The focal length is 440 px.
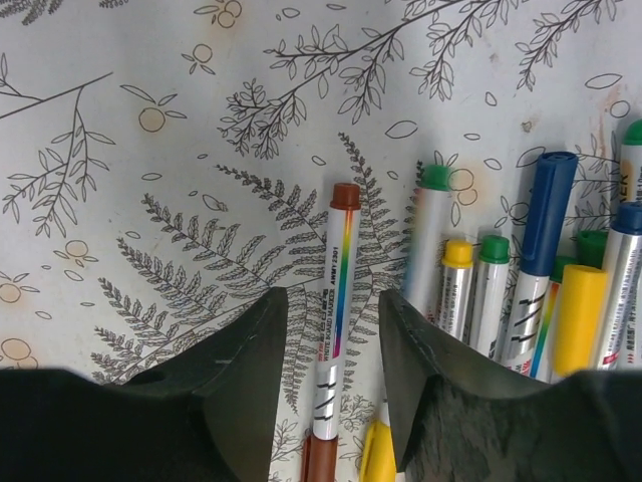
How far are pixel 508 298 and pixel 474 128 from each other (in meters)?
0.065

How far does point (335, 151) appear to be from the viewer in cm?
14.6

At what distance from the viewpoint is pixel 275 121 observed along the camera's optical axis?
0.474 ft

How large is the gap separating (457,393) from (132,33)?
14.1 centimetres

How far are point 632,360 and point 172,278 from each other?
17.2 centimetres

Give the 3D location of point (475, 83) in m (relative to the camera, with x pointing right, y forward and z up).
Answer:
(0.050, 0.139, 0.051)

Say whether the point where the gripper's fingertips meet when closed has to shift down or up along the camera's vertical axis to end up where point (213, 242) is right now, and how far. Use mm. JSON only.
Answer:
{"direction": "up", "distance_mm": 19}

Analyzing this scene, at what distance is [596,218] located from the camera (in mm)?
150

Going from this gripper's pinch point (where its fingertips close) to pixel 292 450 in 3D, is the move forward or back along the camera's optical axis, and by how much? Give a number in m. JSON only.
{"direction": "forward", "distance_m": 0.033}

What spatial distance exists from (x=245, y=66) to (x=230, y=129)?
0.066 ft

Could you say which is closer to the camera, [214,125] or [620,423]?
[620,423]

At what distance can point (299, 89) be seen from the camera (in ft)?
0.464

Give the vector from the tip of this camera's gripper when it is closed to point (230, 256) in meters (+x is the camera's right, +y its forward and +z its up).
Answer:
(-0.037, 0.009, 0.014)

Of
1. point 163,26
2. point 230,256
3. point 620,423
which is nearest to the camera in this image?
point 620,423

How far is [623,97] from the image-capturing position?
138 mm

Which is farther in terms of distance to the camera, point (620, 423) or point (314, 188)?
point (314, 188)

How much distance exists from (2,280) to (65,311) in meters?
0.025

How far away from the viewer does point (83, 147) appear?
0.488 ft

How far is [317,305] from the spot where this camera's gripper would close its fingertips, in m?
0.015

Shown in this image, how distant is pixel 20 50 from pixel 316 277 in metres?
0.121

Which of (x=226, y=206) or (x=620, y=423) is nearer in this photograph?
(x=620, y=423)

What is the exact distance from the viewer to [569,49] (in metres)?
0.135

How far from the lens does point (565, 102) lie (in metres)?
0.139

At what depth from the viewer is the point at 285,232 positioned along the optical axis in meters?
0.155

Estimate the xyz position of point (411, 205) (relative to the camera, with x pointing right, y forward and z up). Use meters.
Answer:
(0.032, 0.151, 0.012)

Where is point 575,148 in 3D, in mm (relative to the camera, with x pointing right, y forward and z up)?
(86, 143, 31)

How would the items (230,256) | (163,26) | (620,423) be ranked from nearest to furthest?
1. (620,423)
2. (163,26)
3. (230,256)
